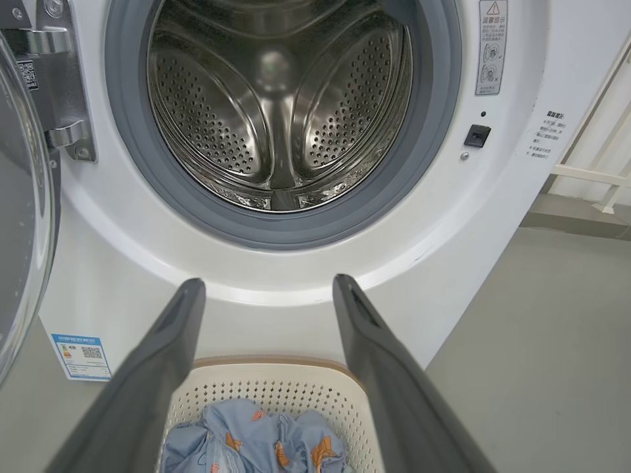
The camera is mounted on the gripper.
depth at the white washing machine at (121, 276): 35.3 centimetres
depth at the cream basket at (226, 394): 45.0 centimetres
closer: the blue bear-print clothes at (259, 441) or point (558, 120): point (558, 120)
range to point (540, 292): 97.0 centimetres
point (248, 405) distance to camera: 45.3 centimetres
